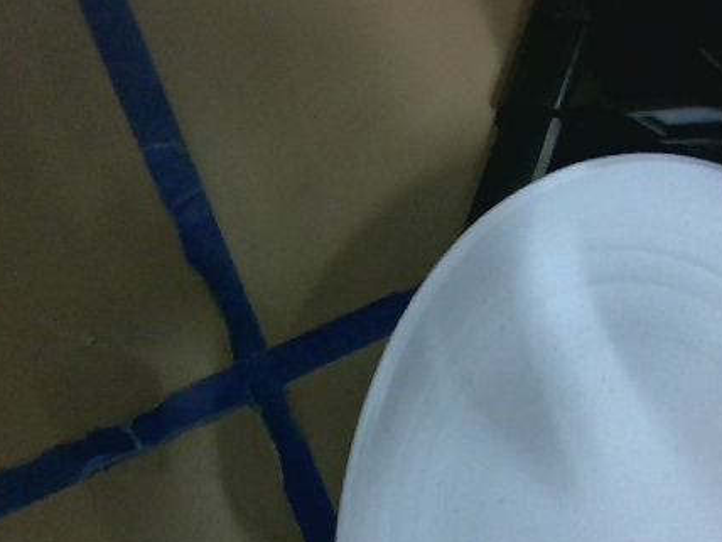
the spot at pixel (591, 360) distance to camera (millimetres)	198
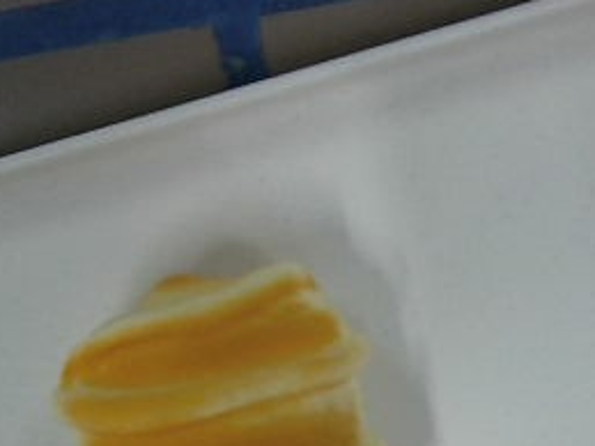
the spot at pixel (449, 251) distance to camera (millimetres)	238
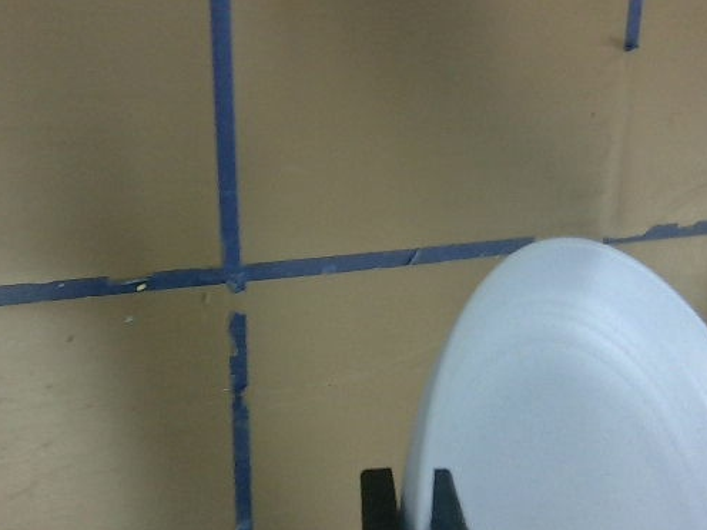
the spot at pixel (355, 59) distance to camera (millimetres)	349
